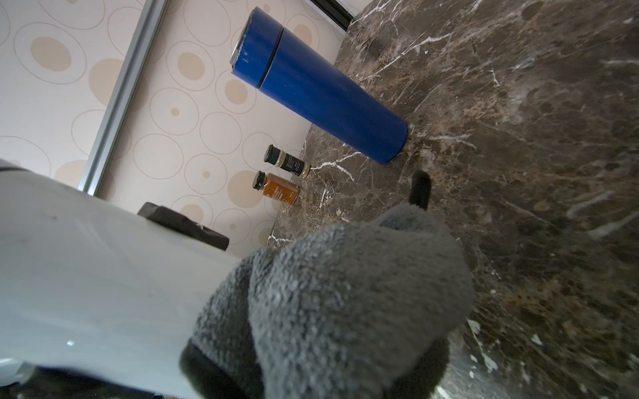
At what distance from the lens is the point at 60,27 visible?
1.479 feet

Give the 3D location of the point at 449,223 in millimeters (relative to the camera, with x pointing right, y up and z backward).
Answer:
(127, -23, -215)

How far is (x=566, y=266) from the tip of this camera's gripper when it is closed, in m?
0.166

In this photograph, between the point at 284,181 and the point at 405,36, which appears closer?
the point at 405,36

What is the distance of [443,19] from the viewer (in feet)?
1.020

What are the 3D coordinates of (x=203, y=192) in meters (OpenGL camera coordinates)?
(-0.315, 0.016, -0.614)

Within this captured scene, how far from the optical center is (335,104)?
0.253 metres

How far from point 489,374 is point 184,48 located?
0.745 m

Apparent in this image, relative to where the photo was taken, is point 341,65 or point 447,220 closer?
point 447,220

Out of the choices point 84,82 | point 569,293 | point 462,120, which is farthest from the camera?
point 84,82

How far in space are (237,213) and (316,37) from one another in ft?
1.786

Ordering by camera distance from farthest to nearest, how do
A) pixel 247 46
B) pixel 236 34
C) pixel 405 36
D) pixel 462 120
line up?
pixel 236 34, pixel 405 36, pixel 462 120, pixel 247 46

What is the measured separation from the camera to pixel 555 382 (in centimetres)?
13.2

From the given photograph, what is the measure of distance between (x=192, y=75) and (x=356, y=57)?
0.405 m

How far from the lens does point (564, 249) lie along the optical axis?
146 millimetres

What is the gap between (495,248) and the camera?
0.178 metres

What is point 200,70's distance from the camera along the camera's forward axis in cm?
56.2

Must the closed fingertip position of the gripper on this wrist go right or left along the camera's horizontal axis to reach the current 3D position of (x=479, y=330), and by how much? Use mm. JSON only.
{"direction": "right", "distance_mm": 123}

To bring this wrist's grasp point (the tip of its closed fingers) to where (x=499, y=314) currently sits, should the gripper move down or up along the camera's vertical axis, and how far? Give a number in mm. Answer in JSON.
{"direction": "down", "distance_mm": 29}

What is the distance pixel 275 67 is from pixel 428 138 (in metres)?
0.190

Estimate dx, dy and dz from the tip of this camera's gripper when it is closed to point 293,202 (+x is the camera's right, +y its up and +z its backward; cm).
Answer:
(-6.2, 4.1, -46.6)

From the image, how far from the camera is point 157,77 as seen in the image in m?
0.528

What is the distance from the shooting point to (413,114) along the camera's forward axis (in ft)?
0.994

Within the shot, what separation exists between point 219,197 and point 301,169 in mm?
266

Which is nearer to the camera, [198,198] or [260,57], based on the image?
[260,57]

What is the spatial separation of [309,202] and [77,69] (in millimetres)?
557

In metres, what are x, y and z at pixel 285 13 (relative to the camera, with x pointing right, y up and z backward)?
(-0.091, 0.481, -0.621)
